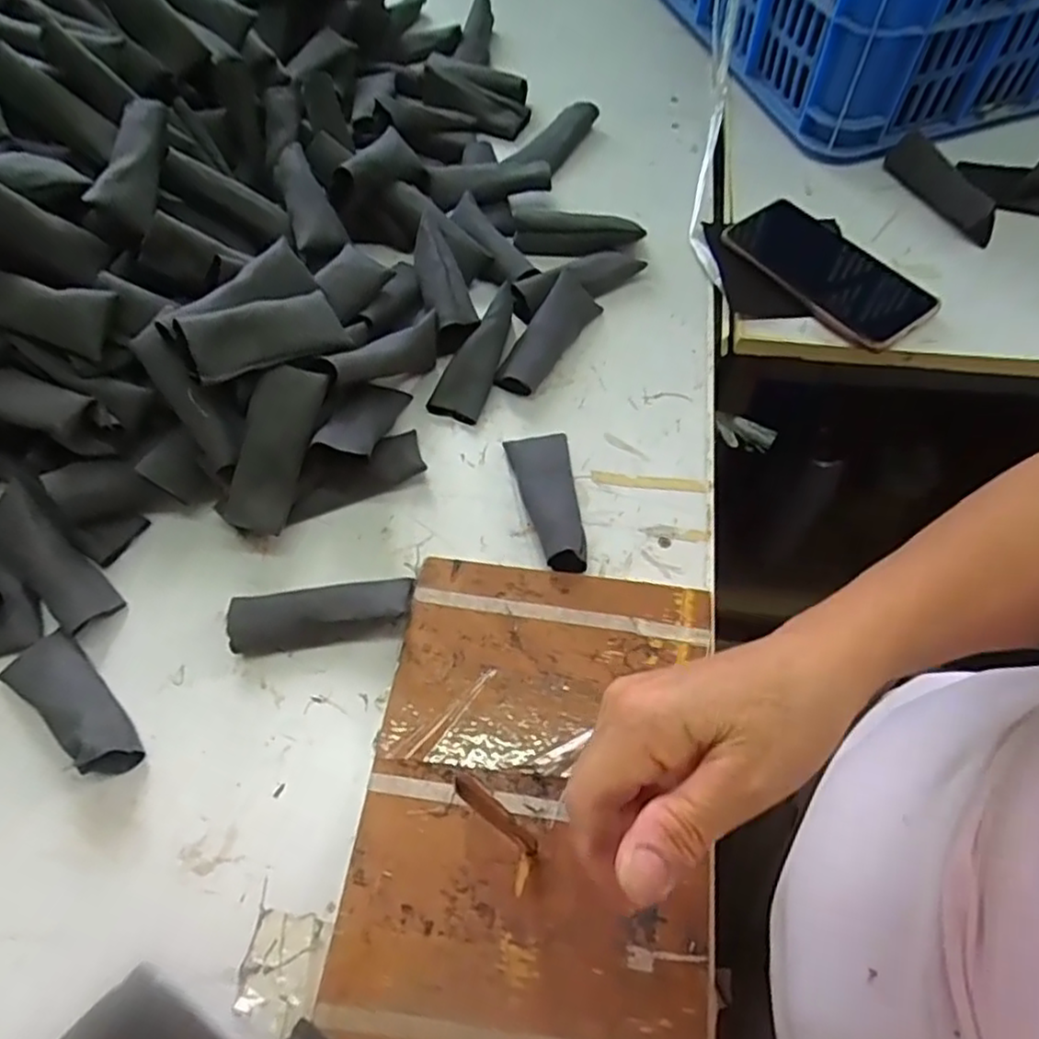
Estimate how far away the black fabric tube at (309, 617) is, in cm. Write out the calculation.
Edges: (226, 629), (410, 605)
Actual size: about 11.1 cm
Size in pixels = sqrt((410 - 226)^2 + (629 - 605)^2) = 186 px
Focal length: about 680 px
Depth = focal length * actual size / size in pixels = 680 * 11.1 / 186 = 40.6 cm
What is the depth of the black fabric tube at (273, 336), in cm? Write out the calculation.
Edges: (187, 351), (340, 322)
Actual size: about 9.6 cm
Size in pixels = sqrt((340 - 187)^2 + (351 - 322)^2) = 156 px
Depth = focal length * actual size / size in pixels = 680 * 9.6 / 156 = 41.8 cm
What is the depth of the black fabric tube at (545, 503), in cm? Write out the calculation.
Edges: (534, 437), (560, 571)
Actual size: about 8.8 cm
Size in pixels = sqrt((560 - 534)^2 + (571 - 437)^2) = 136 px
Depth = focal length * actual size / size in pixels = 680 * 8.8 / 136 = 44.0 cm
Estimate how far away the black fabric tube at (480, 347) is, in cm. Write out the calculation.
Edges: (509, 284), (441, 415)
Actual size: about 10.7 cm
Size in pixels = sqrt((509 - 441)^2 + (415 - 284)^2) = 148 px
Depth = focal length * actual size / size in pixels = 680 * 10.7 / 148 = 49.2 cm
